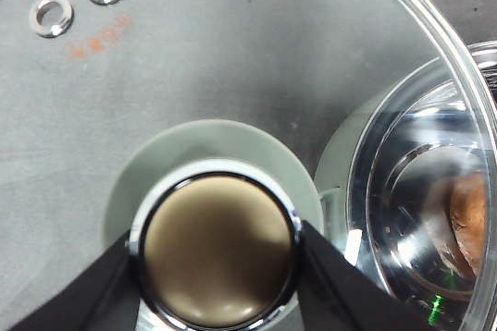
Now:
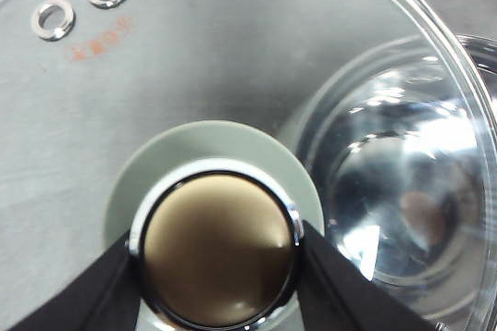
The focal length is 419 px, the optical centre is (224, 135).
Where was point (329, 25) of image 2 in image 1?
[390, 26]
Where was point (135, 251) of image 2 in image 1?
on the gripper
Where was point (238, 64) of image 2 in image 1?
[293, 62]
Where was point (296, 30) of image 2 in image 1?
[355, 30]
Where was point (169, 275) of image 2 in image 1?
moved
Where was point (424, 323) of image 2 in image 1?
on the gripper
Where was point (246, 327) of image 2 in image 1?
moved
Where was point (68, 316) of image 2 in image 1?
on the gripper
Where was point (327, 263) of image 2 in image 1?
on the gripper
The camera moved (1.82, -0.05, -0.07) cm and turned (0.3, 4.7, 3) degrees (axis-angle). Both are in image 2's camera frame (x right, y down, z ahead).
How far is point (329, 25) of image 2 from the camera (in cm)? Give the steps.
Same point in image 1: (390, 26)
Lens distortion: small
With the camera's turn undone = (390, 26) rotated by (-0.3, -4.7, -3) degrees = (346, 24)
Parallax in x = 346 − 329 = 17 px
Pixels from centre = 346 − 224 = 122 px
Depth = (focal length × move right − pixels from centre × move ahead) ÷ parallax = (419 × 1.82 − 122 × (-0.07)) ÷ 17 = (762.58 − (-8.54)) ÷ 17 = 771.12 ÷ 17 = 45.4 cm
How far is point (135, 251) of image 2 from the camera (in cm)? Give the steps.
Same point in image 1: it moves with the camera, so can't triangulate
Estimated depth ≈ 10.6 cm
